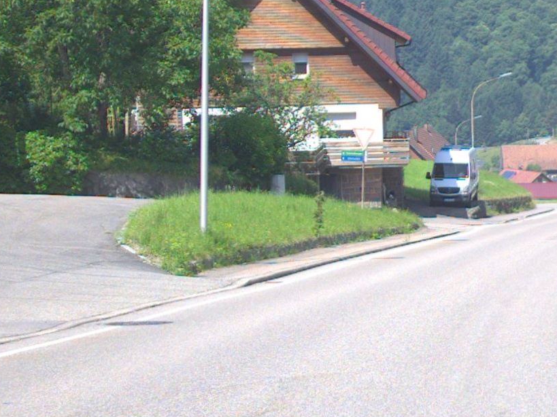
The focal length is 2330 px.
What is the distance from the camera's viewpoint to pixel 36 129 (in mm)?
80565

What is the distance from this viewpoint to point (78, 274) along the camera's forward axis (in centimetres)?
3765

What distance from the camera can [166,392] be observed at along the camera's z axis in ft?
58.3

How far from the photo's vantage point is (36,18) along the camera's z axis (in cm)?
7899

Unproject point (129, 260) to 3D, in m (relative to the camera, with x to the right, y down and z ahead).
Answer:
(-2.61, 0.90, 41.11)

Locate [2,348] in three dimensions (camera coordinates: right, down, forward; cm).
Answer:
(-273, 138, 2329)

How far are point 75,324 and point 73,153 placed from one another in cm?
5234

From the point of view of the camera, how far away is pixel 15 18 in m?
78.7

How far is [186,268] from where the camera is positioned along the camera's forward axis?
4136 cm

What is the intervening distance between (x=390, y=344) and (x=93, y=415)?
7.27 m

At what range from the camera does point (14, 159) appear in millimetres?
79974

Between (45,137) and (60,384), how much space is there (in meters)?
61.9

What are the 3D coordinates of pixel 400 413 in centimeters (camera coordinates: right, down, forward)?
(85, 142, 1623)

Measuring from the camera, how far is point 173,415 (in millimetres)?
16015

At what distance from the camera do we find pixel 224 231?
149 ft
